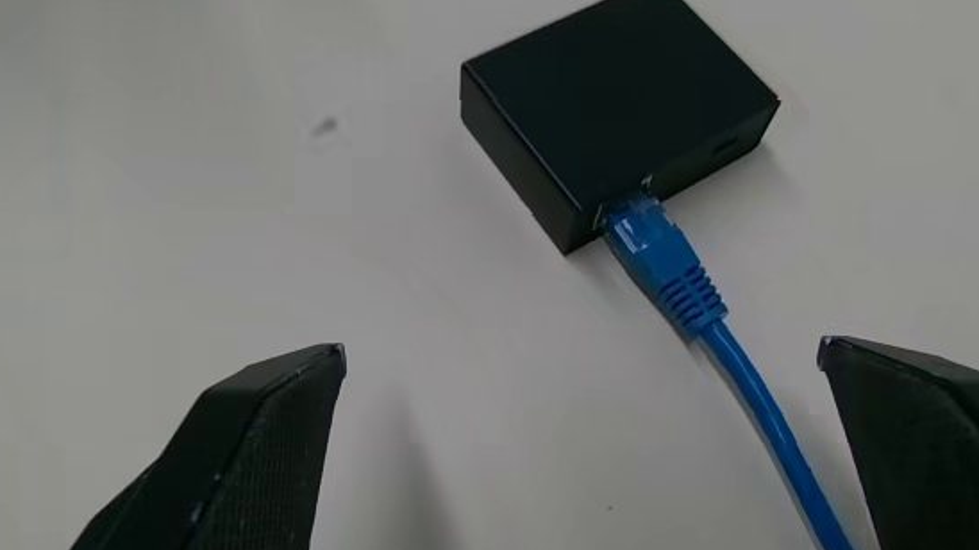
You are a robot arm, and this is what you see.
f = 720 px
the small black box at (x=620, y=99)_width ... 56 millimeters
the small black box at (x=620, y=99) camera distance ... 148 millimeters
